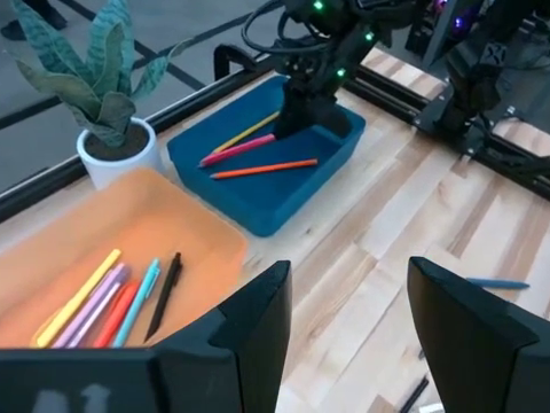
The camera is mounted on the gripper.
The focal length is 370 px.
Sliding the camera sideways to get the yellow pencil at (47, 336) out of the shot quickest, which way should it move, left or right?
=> right
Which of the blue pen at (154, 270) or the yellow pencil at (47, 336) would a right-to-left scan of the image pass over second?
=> the yellow pencil
